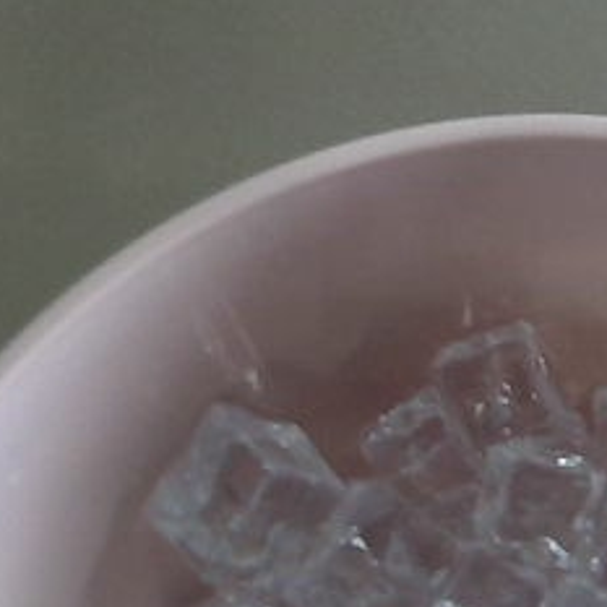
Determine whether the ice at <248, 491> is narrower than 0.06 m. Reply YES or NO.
YES
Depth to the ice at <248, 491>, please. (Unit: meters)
That's 0.206 m.
